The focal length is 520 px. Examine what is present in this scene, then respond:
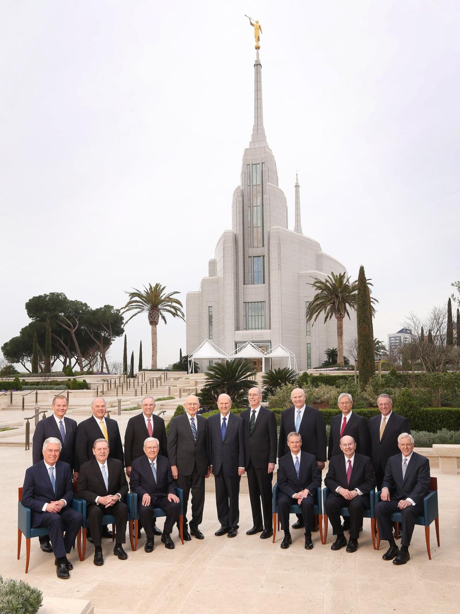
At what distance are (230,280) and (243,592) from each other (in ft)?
157

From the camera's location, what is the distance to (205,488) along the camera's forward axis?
346 inches

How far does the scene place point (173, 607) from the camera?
14.5 feet

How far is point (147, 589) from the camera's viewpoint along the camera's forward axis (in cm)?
477

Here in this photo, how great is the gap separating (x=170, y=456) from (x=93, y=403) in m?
1.16

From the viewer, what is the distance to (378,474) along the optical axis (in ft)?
21.1

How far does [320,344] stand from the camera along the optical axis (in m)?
52.3

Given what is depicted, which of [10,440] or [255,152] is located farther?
[255,152]

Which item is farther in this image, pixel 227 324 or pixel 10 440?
pixel 227 324

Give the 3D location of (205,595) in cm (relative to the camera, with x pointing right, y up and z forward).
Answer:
(-22, -255, 464)

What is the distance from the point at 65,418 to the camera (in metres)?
6.59

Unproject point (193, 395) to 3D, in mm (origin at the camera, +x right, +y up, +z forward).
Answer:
(-463, -1116, 6609)

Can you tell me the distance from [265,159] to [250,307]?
15417mm

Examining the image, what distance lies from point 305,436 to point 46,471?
310 centimetres

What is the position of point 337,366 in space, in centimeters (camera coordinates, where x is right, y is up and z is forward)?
(918, -509, 4469)

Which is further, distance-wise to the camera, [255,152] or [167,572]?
[255,152]

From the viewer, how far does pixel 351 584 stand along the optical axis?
4.81 meters

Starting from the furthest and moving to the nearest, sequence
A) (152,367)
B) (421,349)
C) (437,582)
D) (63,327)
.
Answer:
1. (63,327)
2. (152,367)
3. (421,349)
4. (437,582)

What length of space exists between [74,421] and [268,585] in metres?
3.01

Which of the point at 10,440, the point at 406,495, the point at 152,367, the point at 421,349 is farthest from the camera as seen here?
the point at 152,367

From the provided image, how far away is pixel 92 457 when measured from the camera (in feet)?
20.8

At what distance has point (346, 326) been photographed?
185ft

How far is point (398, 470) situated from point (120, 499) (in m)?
3.16
